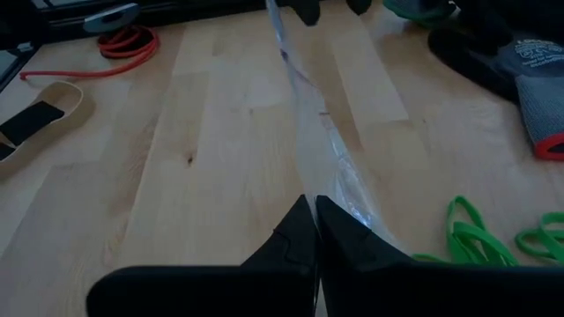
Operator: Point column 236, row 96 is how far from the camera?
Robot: 27.0 cm
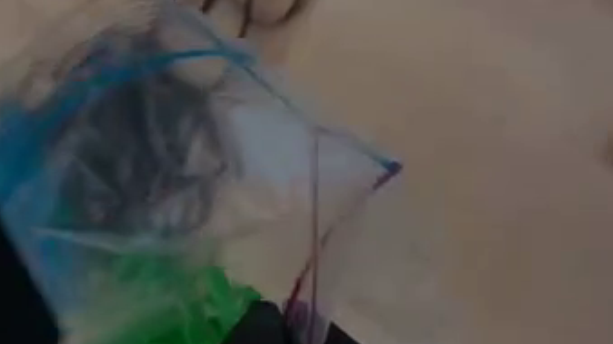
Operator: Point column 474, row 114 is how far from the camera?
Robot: 23.3 cm
